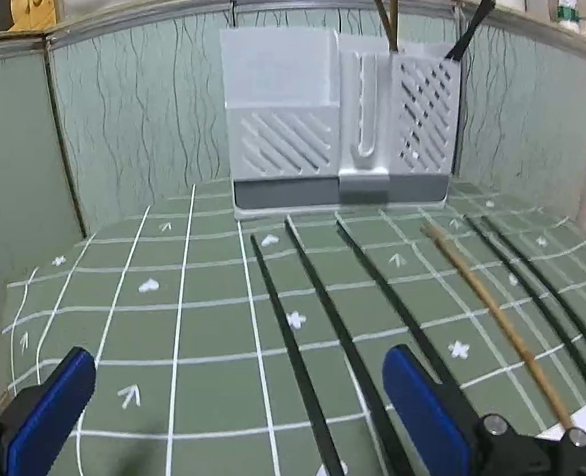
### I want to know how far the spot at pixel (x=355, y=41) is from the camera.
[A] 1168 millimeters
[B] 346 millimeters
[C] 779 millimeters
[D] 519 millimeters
B

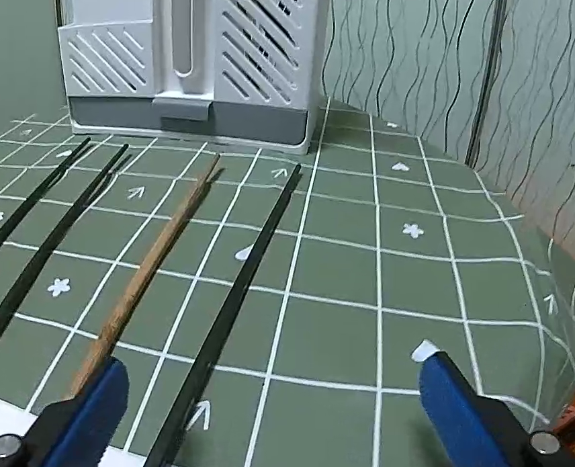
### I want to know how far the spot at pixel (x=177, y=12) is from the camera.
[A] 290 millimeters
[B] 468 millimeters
A

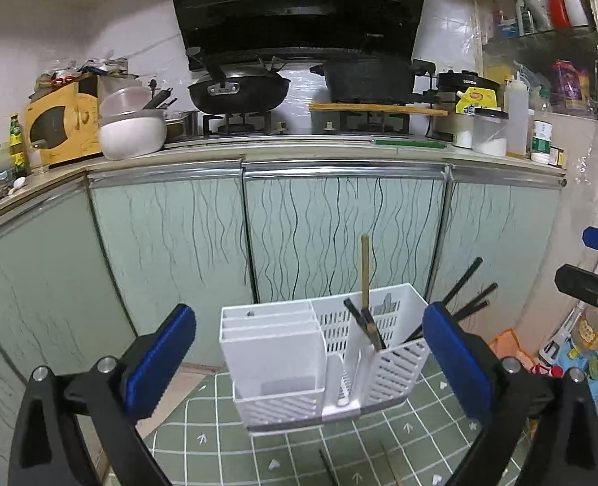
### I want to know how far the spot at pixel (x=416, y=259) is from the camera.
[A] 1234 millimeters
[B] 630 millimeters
B

